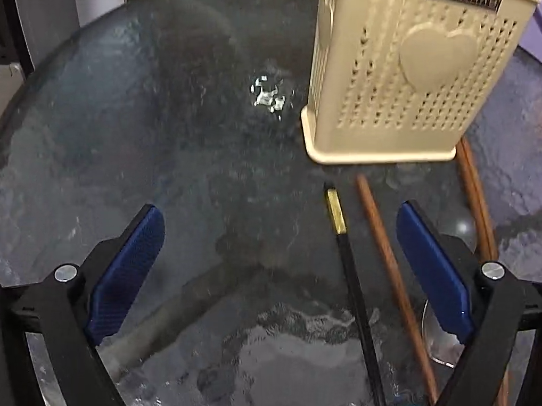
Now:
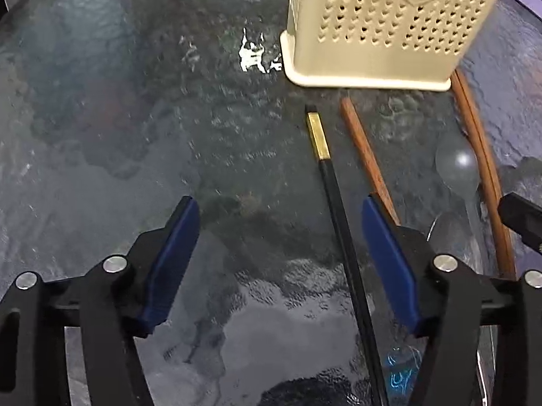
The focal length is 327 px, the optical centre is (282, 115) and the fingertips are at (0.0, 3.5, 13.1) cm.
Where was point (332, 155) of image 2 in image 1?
[348, 227]
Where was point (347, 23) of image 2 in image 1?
[363, 110]
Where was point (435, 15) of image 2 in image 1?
[441, 98]
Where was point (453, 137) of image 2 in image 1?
[455, 206]
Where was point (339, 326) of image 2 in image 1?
[350, 369]
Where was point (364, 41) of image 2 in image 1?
[378, 124]
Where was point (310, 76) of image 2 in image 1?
[328, 155]
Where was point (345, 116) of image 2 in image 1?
[359, 191]
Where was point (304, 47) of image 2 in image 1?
[324, 130]
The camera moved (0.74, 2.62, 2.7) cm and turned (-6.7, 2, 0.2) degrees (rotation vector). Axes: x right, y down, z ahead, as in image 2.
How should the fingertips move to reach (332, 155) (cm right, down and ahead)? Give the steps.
In image 1: (348, 227)
Lens distortion: too large to triangulate
Depth by eye ≈ 18.5 cm
Right of the camera = (x − centre x) × depth / focal length = (332 − 282) × 18.5 / 327 = 2.8 cm
Down from the camera = (y − centre y) × depth / focal length = (155 − 115) × 18.5 / 327 = 2.3 cm
From the fingertips = (right, down, depth) − fingertips = (2.8, 2.3, 18.5) − (0.0, 3.5, 13.1) = (2.8, -1.2, 5.4) cm
Is that point where the fingertips would close? no
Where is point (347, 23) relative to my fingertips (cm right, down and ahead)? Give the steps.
In image 1: (363, 110)
Lens distortion: too large to triangulate
Depth by eye ≈ 18.5 cm
Right of the camera ≈ 3.9 cm
Down from the camera ≈ -5.5 cm
From the fingertips = (right, down, depth) − fingertips = (3.9, -5.5, 18.5) − (0.0, 3.5, 13.1) = (3.9, -9.0, 5.4) cm
Is that point where the fingertips would close? no
